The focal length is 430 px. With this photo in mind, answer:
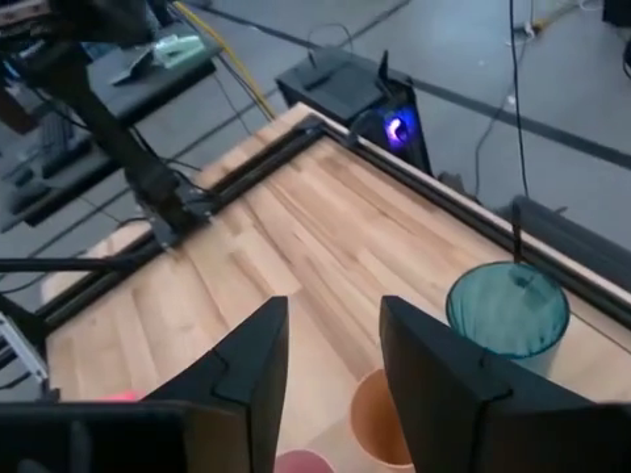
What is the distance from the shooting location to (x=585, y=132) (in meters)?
1.988

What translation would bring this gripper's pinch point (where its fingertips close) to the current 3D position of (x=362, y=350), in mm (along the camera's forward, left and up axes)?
(466, -56, -135)

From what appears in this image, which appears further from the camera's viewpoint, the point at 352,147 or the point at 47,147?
the point at 47,147

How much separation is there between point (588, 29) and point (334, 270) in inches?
105.18

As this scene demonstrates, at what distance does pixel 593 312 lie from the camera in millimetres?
508

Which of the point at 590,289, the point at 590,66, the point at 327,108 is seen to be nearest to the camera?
the point at 590,289

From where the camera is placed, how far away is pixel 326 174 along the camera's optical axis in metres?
0.858

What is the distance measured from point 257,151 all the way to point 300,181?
187mm

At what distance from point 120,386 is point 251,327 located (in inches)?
27.59

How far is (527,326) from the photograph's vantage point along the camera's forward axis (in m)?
0.353

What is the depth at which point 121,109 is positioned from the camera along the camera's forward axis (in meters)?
1.130

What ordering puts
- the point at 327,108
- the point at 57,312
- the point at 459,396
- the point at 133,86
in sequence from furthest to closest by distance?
the point at 327,108 > the point at 133,86 > the point at 57,312 > the point at 459,396

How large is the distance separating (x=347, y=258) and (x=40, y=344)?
2.077 ft

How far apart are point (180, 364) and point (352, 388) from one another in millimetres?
286

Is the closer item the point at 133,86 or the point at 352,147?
the point at 352,147

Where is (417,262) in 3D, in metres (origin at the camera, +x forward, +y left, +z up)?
(0.642, -0.152, -0.039)

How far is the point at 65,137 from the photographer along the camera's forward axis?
1.299m

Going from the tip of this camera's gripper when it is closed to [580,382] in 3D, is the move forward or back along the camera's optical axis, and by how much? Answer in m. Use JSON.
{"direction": "forward", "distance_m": 0.318}

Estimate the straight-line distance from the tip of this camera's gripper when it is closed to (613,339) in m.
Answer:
0.457

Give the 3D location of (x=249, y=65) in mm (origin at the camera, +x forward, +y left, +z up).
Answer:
(3591, 569, 1460)

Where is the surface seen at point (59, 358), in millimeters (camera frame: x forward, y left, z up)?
(764, 476, -226)

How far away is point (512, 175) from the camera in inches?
78.09

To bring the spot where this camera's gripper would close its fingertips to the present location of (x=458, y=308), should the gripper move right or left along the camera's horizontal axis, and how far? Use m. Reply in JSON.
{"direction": "right", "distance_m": 0.116}

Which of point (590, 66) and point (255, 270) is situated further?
point (590, 66)

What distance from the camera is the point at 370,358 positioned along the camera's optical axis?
0.564 meters

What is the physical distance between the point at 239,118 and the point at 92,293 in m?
2.284

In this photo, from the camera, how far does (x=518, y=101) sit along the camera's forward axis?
2.292 m
